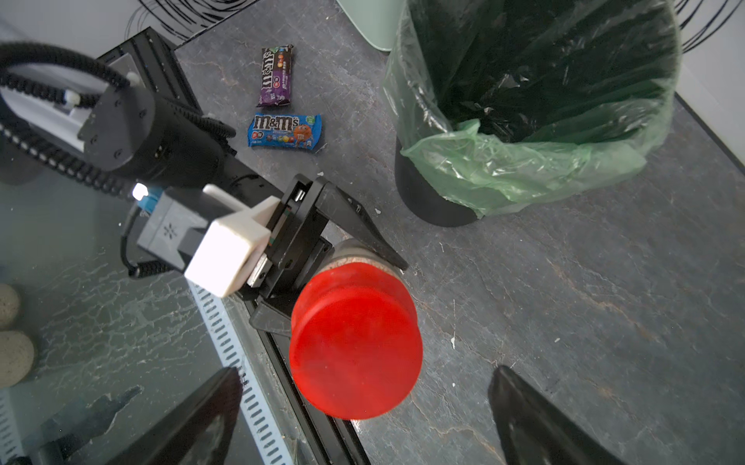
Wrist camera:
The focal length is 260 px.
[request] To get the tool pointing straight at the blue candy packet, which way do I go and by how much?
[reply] Left by 5.0 in, up by 1.2 in
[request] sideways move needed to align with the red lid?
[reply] Left by 0.2 in
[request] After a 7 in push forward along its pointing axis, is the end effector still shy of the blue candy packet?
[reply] Yep
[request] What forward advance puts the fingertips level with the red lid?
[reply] Roughly 0.9 in
